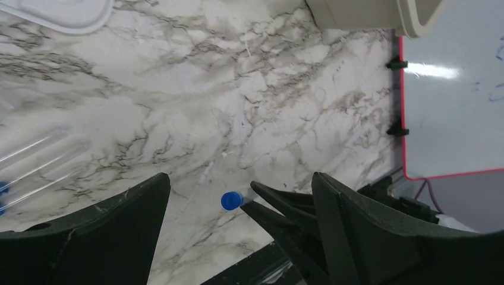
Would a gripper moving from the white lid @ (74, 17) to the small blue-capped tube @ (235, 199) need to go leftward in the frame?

no

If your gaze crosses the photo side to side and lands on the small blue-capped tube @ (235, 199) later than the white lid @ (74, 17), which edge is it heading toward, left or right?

right

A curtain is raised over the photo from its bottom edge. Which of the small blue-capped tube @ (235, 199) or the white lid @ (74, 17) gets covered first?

the small blue-capped tube

